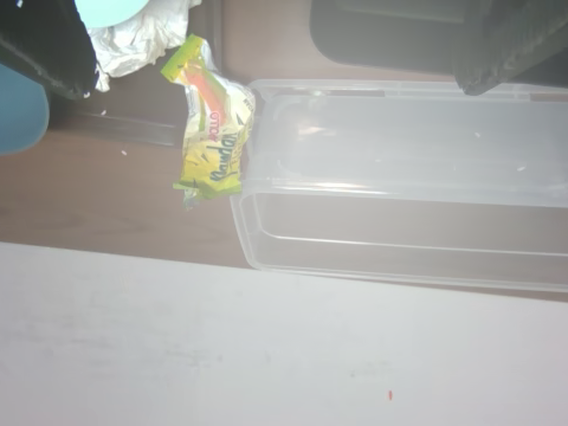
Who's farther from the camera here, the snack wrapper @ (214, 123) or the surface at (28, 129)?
surface at (28, 129)

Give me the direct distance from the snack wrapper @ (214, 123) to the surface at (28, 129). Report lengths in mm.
166

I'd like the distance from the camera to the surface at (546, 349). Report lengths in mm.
594

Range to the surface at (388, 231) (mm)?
372

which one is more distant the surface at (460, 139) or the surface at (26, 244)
surface at (26, 244)

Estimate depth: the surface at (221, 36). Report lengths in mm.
266

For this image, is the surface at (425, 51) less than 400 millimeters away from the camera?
yep

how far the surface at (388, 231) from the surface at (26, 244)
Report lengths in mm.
567

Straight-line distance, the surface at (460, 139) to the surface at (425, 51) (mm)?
76

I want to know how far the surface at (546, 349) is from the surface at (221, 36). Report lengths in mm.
647

